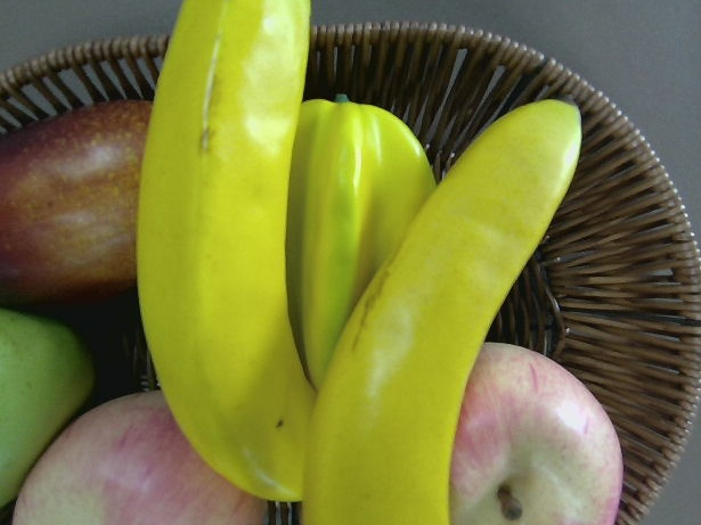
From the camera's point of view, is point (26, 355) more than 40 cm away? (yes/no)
No.
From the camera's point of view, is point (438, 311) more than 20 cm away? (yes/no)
No.
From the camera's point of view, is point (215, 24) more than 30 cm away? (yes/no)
No.
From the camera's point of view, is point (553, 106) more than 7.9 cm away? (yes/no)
Yes.
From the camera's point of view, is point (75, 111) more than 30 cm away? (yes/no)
No.
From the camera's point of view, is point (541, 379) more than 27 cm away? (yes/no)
No.
